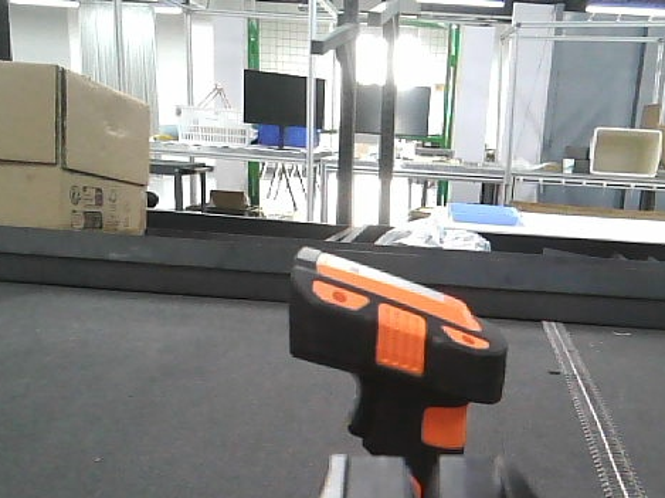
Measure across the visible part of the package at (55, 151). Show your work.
Physical size ≈ 21.3 cm
Edge pixels: (51, 228), (61, 68)
Size in pixels = sqrt((61 - 51)^2 + (228 - 68)^2) = 160 px
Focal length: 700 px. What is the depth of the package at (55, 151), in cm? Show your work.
Distance from the camera = focal length * physical size / size in pixels = 700 * 21.3 / 160 = 93.2 cm
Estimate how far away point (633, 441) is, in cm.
57.2
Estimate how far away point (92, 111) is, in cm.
101.0
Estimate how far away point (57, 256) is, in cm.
94.2
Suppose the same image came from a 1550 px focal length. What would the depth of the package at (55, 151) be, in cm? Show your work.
Distance from the camera = focal length * physical size / size in pixels = 1550 * 21.3 / 160 = 206.3 cm
